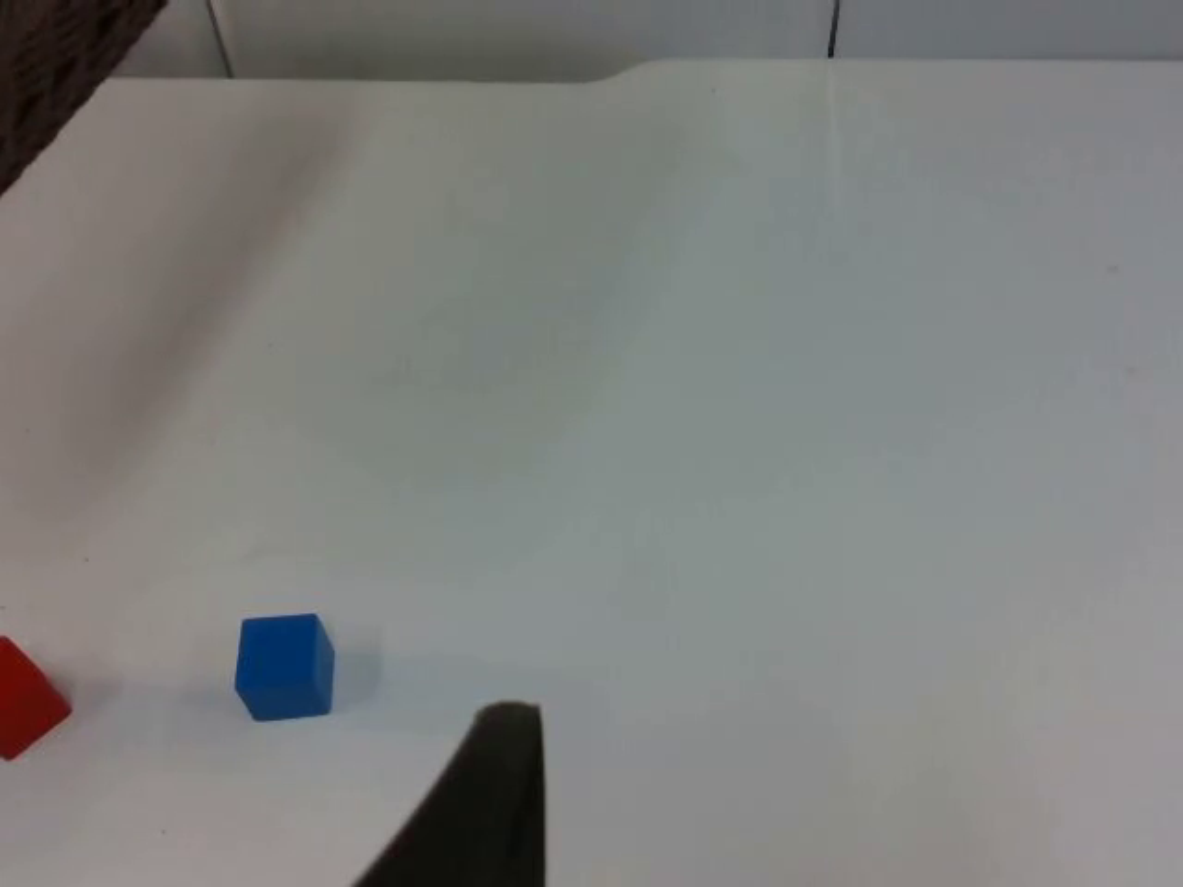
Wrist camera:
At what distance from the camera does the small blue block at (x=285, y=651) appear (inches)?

It's 16.5 inches away.

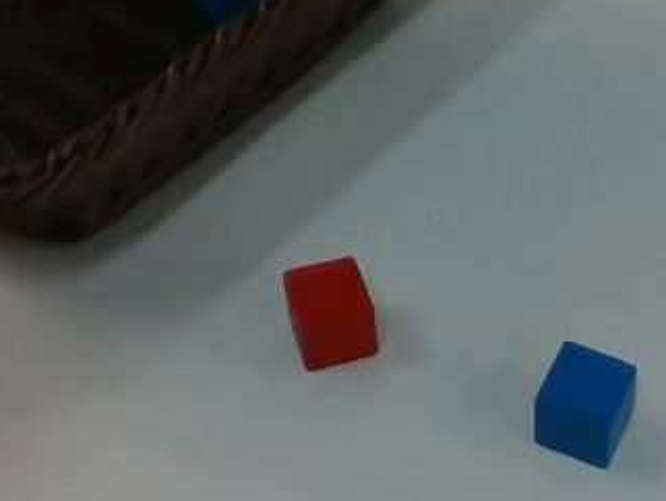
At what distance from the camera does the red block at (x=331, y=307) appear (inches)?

It's 18.2 inches away.

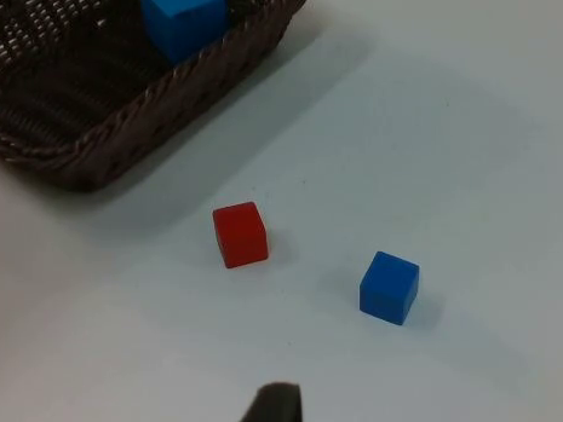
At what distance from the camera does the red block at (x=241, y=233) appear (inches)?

It's 18.2 inches away.

